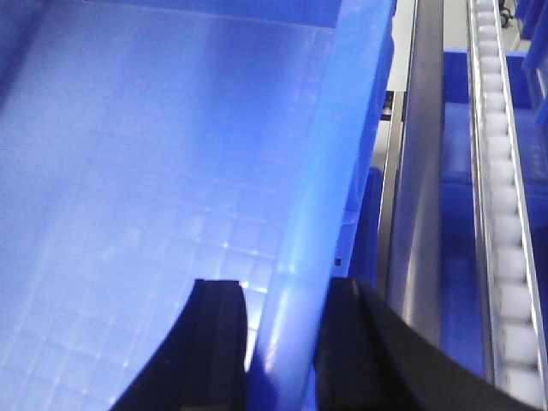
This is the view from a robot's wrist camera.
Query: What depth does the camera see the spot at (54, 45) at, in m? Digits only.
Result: 0.361
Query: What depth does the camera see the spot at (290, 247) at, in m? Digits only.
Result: 0.109
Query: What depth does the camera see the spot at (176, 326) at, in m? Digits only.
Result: 0.090
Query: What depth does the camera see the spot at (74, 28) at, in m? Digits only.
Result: 0.364
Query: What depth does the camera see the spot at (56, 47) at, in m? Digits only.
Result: 0.360
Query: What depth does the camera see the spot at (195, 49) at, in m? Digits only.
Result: 0.337
